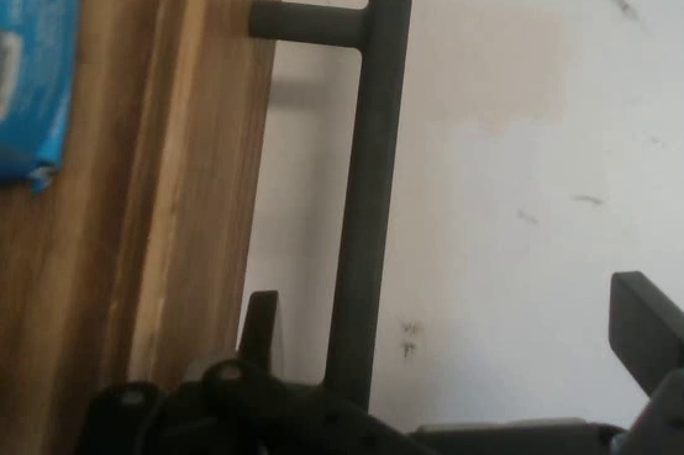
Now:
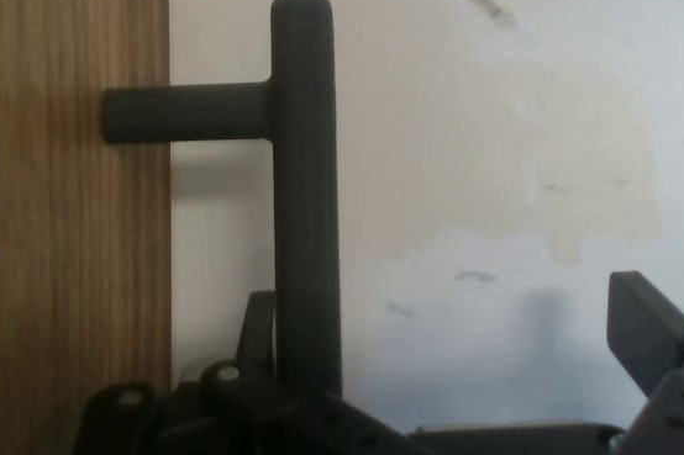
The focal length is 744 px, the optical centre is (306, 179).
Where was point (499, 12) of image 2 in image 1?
[627, 8]
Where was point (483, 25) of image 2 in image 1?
[613, 15]
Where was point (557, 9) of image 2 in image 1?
[670, 11]
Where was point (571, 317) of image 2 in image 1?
[655, 237]
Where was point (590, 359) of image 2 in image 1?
[666, 269]
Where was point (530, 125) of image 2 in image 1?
[640, 93]
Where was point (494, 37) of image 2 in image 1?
[620, 26]
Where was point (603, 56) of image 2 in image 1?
out of view
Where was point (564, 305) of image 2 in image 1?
[651, 227]
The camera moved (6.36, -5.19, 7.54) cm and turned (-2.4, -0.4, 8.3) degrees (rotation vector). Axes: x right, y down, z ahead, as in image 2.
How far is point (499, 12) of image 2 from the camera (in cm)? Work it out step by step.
In image 1: (627, 8)
Lens distortion: small
Without the rotation = (627, 8) rotated by (2.4, 0.4, -8.3) degrees = (606, -71)
Parallax in x = 606 - 499 = 107 px
Pixels from centre = 606 - 306 = 300 px
Depth = (focal length * move right - pixels from centre * move ahead) / parallax = (744 * 6.36 - 300 * 7.54) / 107 = (4731.84 - 2262) / 107 = 2469.84 / 107 = 23.1 cm
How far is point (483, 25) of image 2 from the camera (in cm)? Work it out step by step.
In image 1: (613, 15)
Lens distortion: small
Without the rotation = (613, 15) rotated by (2.4, 0.4, -8.3) degrees = (593, -62)
Parallax in x = 593 - 483 = 110 px
Pixels from centre = 593 - 306 = 287 px
Depth = (focal length * move right - pixels from centre * move ahead) / parallax = (744 * 6.36 - 287 * 7.54) / 110 = (4731.84 - 2163.98) / 110 = 2567.86 / 110 = 23.3 cm
